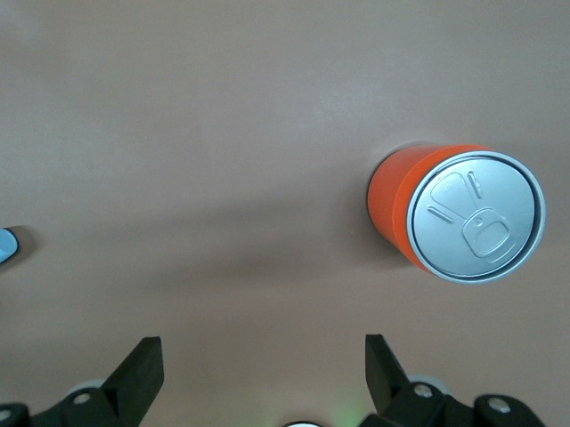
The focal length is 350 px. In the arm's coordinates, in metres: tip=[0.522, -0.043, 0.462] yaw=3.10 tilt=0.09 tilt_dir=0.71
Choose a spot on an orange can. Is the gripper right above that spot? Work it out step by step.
Orange can: at (460, 208)
Going straight down, the gripper lands at: (295, 202)
Offset right in the image ≈ 0.205 m
Offset up in the image ≈ 0.022 m
Image right, in the arm's axes = (cos(yaw), sin(yaw)) = (cos(3.10), sin(3.10)) = (-0.999, 0.042)
Image up, in the arm's axes = (-sin(yaw), cos(yaw)) = (-0.042, -0.999)
Move = offset right × image right + offset up × image up = 0.205 × (-0.999, 0.042) + 0.022 × (-0.042, -0.999) = (-0.206, -0.013) m
Target = tip + move = (0.522, -0.043) + (-0.206, -0.013) = (0.316, -0.056) m
Distance to move = √((-0.206)² + (-0.013)²) = 0.206 m
Lined up (within 0.02 m)? 0.206 ≥ 0.02, so no
